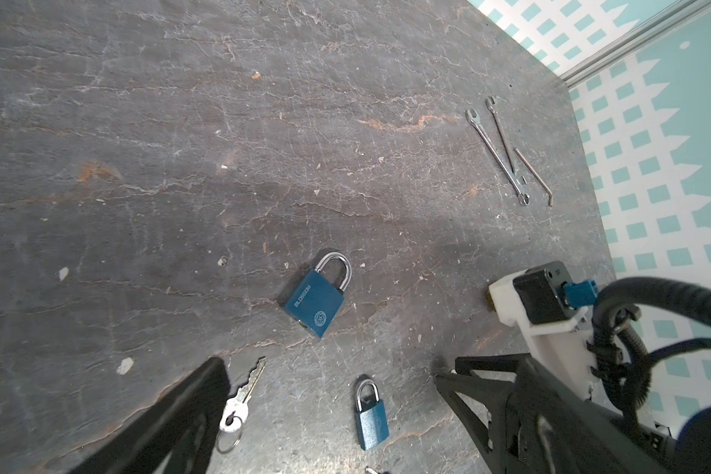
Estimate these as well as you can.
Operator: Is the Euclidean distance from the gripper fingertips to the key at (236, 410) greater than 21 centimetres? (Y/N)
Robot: N.
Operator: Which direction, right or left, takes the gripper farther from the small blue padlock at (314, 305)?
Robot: Right.
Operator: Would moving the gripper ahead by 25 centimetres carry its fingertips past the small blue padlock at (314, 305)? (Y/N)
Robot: Y.
